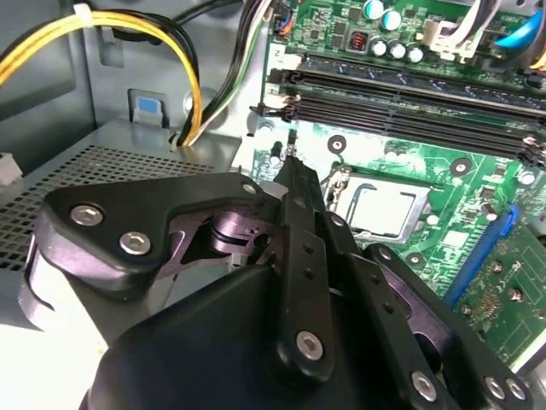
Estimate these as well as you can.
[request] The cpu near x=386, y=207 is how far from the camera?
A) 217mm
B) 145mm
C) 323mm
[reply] A
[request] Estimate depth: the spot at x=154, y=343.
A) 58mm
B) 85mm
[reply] A
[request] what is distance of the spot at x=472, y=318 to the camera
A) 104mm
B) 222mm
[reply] B
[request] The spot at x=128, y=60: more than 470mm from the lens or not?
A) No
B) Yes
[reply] A
